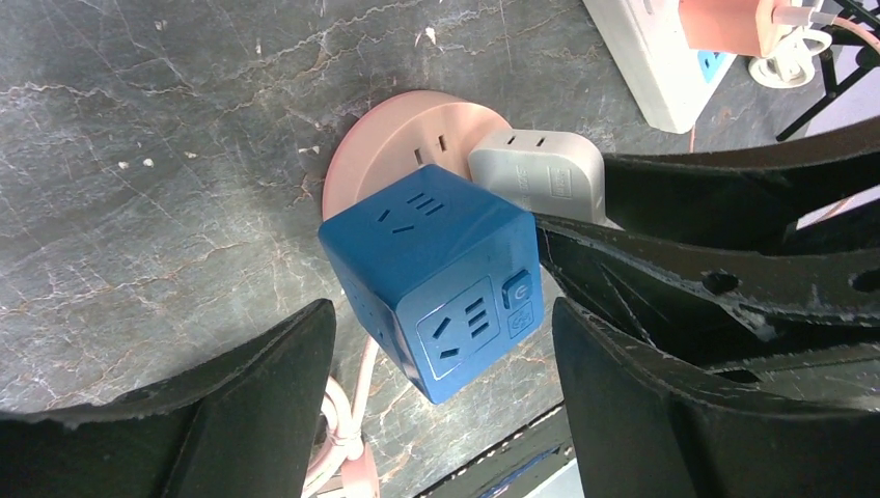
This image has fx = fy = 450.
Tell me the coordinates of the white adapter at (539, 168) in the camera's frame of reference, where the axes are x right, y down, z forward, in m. (0.037, -0.033, 0.180)
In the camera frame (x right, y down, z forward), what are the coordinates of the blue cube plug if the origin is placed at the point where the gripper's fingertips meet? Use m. (-0.003, -0.021, -0.009)
